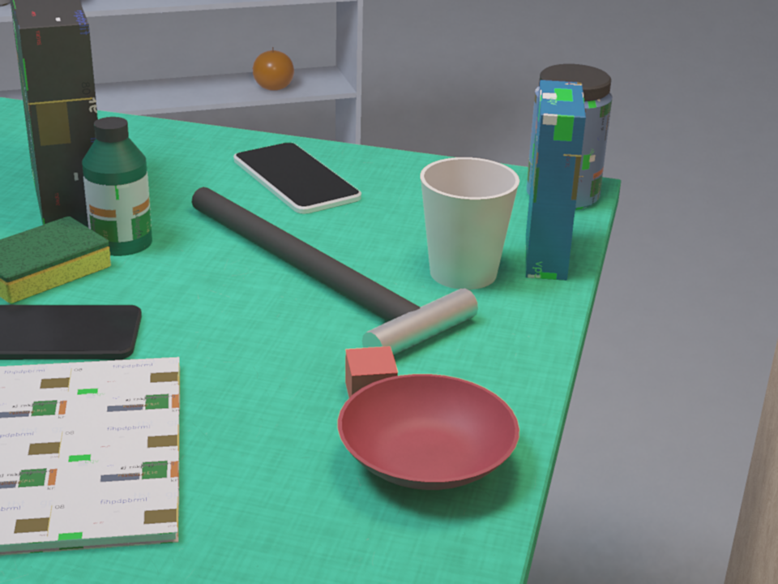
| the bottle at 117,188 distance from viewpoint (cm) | 111.8 |
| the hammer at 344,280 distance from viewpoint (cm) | 108.1 |
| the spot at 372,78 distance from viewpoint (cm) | 371.2 |
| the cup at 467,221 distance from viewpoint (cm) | 107.1 |
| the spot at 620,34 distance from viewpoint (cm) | 414.5 |
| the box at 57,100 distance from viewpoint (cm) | 112.1 |
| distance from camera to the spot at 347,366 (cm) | 96.3 |
